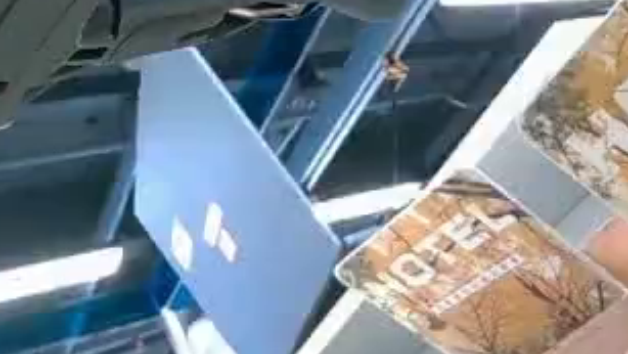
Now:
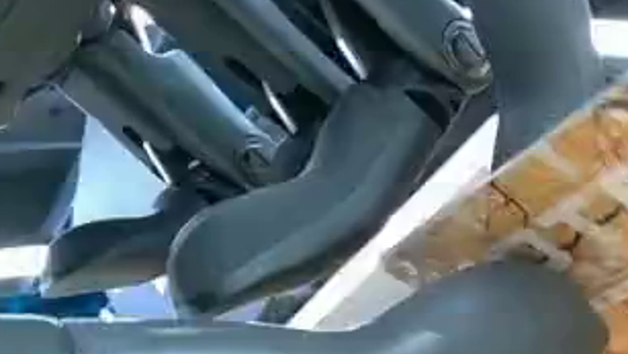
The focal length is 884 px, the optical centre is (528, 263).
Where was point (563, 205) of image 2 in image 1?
out of view
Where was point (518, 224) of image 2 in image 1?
out of view
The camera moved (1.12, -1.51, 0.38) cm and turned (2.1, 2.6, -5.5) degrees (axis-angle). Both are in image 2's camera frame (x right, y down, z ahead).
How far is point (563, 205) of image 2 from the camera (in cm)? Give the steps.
In image 1: out of view, so can't triangulate
Depth by eye ≈ 9.5 cm
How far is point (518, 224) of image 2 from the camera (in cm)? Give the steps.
In image 1: out of view, so can't triangulate
Depth by eye ≈ 9.9 cm
